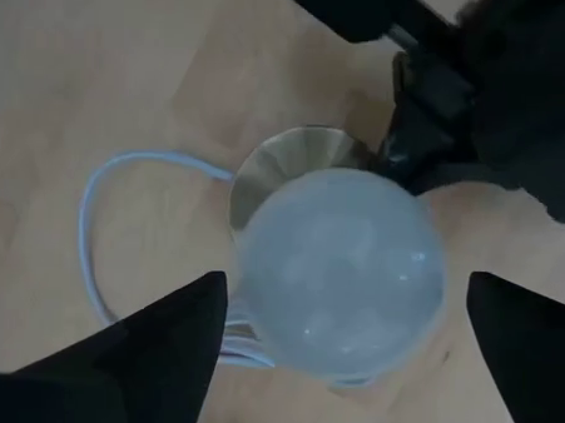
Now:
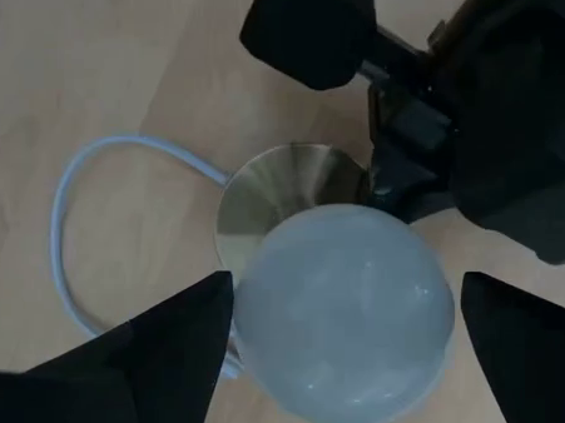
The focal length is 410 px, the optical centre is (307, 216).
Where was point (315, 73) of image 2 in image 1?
moved
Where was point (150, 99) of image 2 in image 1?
[184, 75]
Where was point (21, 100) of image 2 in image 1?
[63, 66]
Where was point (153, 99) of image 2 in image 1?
[186, 75]
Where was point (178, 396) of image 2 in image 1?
on the gripper
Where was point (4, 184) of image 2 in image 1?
[39, 144]
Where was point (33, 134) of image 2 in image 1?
[70, 99]
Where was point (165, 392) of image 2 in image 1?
on the gripper
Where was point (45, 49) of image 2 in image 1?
[90, 20]
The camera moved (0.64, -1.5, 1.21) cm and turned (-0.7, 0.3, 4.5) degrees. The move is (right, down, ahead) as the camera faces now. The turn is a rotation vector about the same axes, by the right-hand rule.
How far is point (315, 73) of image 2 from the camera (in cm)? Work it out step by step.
Same point in image 1: it moved, so can't triangulate
Depth ≈ 13.8 cm
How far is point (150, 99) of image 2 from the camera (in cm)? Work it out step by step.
Same point in image 1: (184, 75)
Lens distortion: small
With the camera's turn undone = (184, 75) rotated by (0.7, -0.3, -4.5) degrees = (170, 79)
Shift in x = 170 − 150 = 20 px
Pixels from centre = 170 − 307 = -137 px
Depth = (focal length × move right − pixels from centre × move ahead) / shift = (410 × 0.64 − (-137) × 1.21) / 20 = (262.4 − (-165.77)) / 20 = 428.17 / 20 = 21.4 cm
